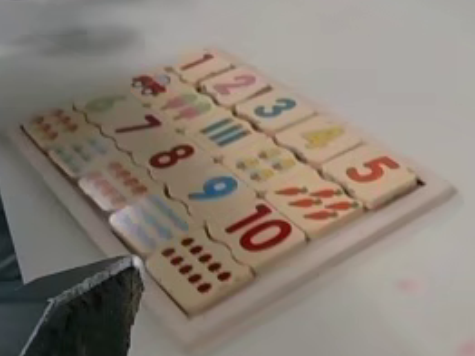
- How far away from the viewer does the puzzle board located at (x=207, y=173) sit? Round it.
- 31 cm
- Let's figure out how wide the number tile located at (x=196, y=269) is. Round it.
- 3 cm
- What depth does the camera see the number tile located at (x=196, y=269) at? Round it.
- 26 cm
